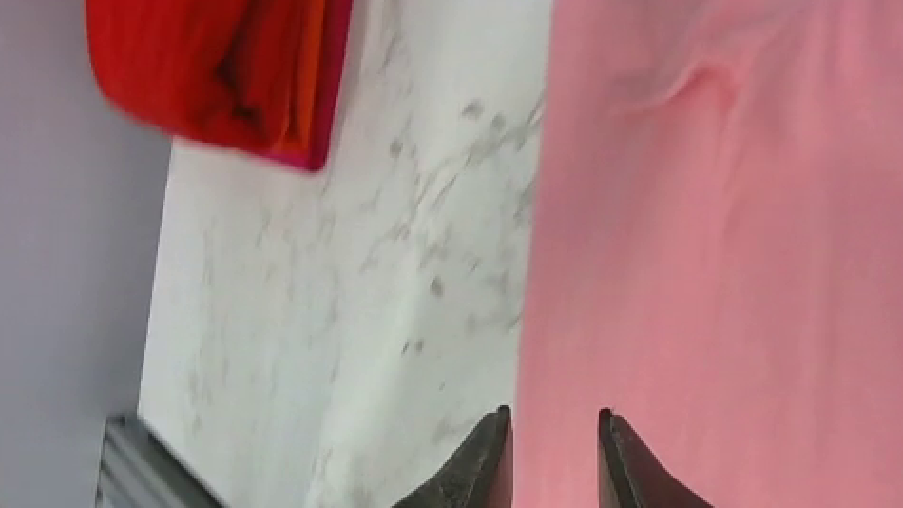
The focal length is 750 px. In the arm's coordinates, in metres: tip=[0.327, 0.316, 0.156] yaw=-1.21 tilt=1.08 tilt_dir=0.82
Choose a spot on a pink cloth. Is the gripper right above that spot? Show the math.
Pink cloth: pixel (829, 78)
Spot straight below the gripper: (818, 400)
Gap right in the picture: about 0.007 m
Gap up in the picture: about 0.110 m
Picture right, in the arm's axes = (cos(yaw), sin(yaw)) = (cos(-1.21), sin(-1.21)) = (0.353, -0.936)
Picture up, in the arm's axes = (-sin(yaw), cos(yaw)) = (0.936, 0.353)
Move = gap right * picture right + gap up * picture up = 0.007 * (0.353, -0.936) + 0.110 * (0.936, 0.353) = (0.105, 0.032) m
Goal = tip + move = (0.327, 0.316) + (0.105, 0.032) = (0.432, 0.348) m
Distance to move = sqrt(0.105^2 + 0.032^2) = 0.110 m
Lined up (within 0.02 m)? 0.110 >= 0.02, so no
